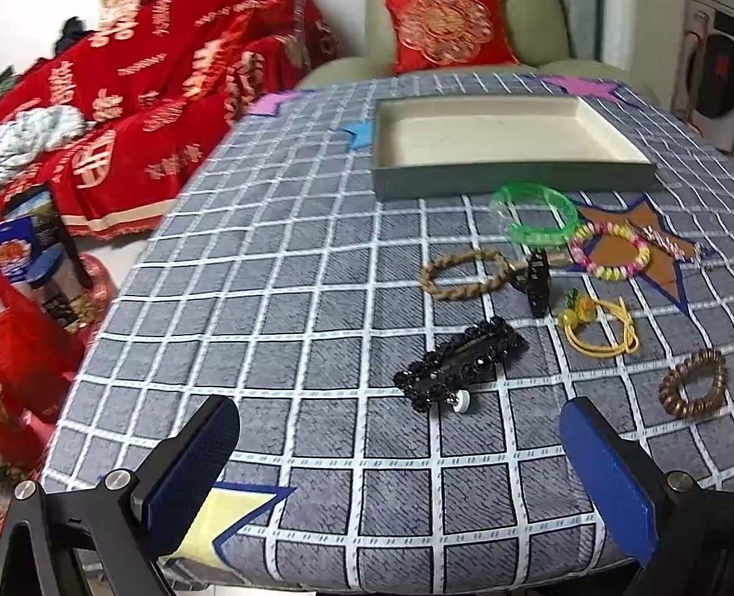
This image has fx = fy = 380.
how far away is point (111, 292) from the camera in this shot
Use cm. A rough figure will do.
67
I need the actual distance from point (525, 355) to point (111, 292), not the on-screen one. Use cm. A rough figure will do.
77
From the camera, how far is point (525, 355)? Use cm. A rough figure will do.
21
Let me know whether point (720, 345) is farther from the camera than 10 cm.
Yes
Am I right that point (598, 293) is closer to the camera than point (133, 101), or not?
Yes
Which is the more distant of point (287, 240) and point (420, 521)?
point (287, 240)
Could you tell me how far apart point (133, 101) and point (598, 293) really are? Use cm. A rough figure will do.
205
